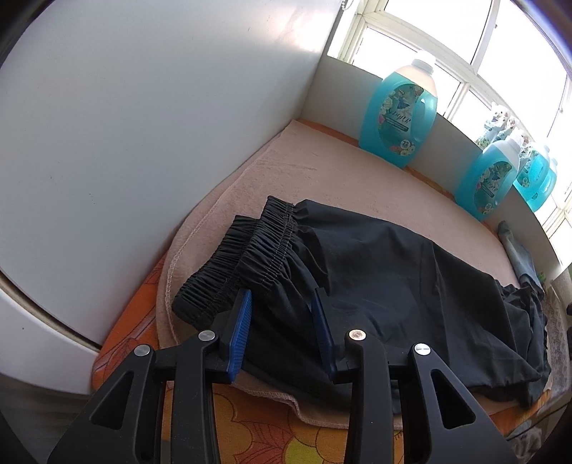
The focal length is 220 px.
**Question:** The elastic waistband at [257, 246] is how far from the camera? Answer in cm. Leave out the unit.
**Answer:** 15.2

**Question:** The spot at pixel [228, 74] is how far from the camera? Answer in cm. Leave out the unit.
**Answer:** 14.0

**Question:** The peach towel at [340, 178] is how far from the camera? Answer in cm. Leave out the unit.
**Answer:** 32.1

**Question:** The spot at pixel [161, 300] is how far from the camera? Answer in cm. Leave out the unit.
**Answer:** 13.3

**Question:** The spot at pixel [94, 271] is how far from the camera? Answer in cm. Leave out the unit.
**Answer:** 9.1

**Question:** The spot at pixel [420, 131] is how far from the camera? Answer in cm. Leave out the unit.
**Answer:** 40.0

